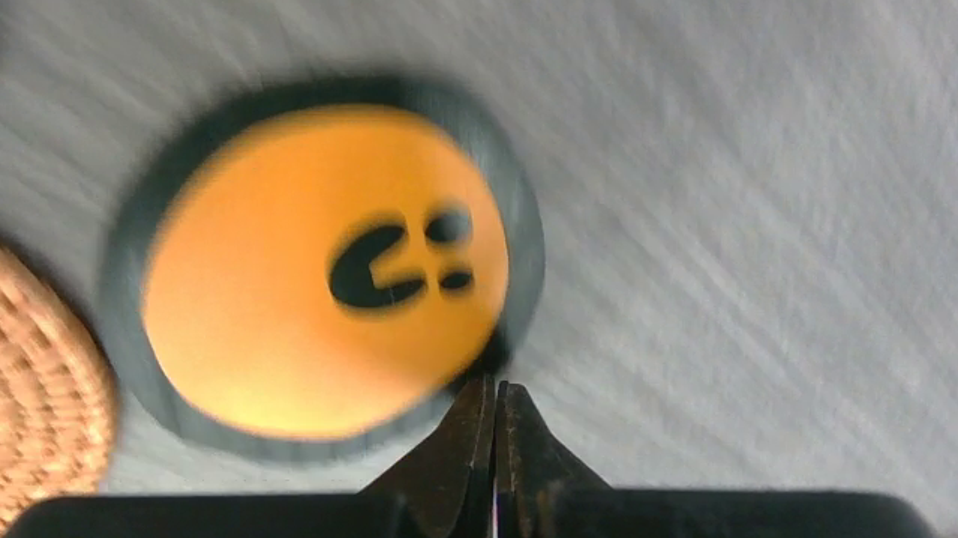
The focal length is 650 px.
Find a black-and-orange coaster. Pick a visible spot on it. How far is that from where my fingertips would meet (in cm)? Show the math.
Where the fingertips would meet: at (489, 393), depth: about 14.9 cm
Black-and-orange coaster: at (324, 270), depth: about 12.3 cm
Ahead = object depth - fingertip depth = 12.3 - 14.9 = -2.6 cm
Right of the fingertips: about -3.1 cm
Down from the fingertips: about -2.6 cm
Total distance = sqrt(ahead^2 + right^2 + down^2) = sqrt((-2.6)^2 + (-3.1)^2 + (-2.6)^2) = 4.8 cm
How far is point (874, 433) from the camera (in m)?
0.209
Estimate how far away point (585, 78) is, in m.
0.118
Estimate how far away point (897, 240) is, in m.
0.162
